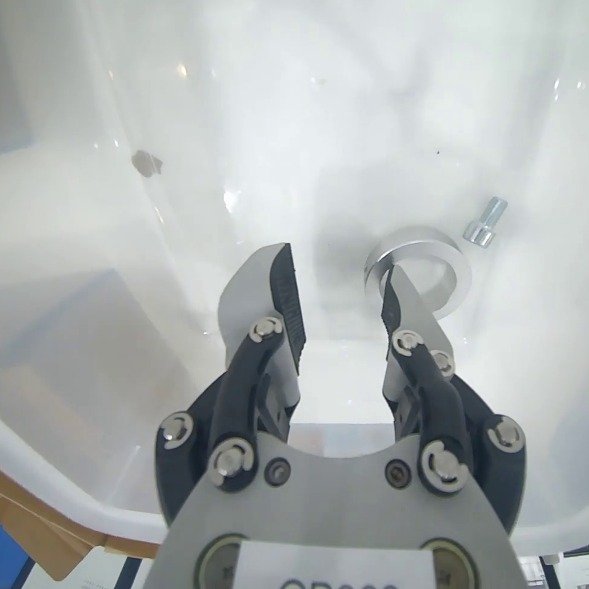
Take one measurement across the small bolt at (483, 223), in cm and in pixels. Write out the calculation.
Actual span ≈ 2.3 cm
Edge pixels: (474, 243), (497, 197)
Span in the image = sqrt((497 - 474)^2 + (243 - 197)^2) = 51 px
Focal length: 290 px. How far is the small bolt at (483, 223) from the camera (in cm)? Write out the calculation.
Depth = focal length * actual span / span in the image = 290 * 2.3 / 51 = 13.1 cm
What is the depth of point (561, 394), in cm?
19.0
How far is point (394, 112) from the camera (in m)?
0.112
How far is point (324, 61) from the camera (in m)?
0.104
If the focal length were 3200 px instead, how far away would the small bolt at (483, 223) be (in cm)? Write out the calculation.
Depth = focal length * actual span / span in the image = 3200 * 2.3 / 51 = 144.3 cm
